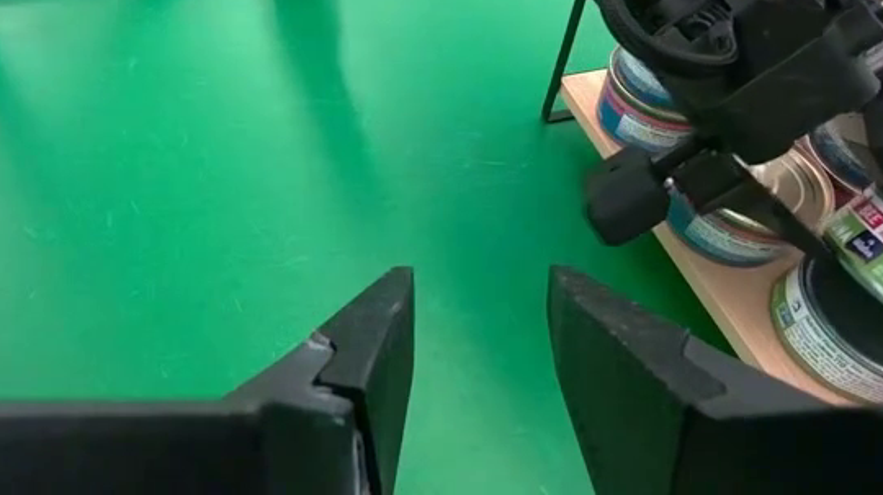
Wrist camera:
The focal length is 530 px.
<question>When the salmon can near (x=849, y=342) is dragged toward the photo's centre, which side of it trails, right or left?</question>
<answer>Right.</answer>
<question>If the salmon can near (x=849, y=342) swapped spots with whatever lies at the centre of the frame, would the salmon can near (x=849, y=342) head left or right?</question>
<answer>Left.</answer>
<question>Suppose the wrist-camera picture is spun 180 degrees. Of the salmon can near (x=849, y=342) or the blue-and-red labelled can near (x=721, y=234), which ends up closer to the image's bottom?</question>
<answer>The blue-and-red labelled can.</answer>
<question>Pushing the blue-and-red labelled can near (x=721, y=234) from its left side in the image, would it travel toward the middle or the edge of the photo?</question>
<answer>The edge.</answer>
